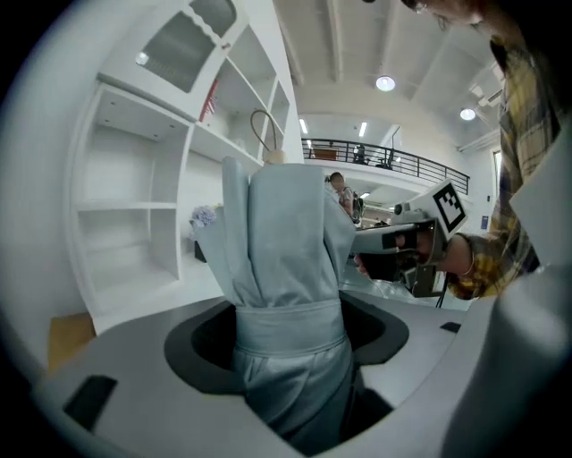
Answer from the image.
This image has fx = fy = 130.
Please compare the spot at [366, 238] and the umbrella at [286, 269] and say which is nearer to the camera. the umbrella at [286, 269]
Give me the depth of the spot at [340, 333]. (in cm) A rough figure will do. approx. 7 cm
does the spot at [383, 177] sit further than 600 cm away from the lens no
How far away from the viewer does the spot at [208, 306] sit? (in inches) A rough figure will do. approx. 3 in
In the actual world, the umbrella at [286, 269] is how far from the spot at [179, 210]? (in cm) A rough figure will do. approx. 41 cm
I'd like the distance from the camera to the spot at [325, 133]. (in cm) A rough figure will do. approx. 458 cm
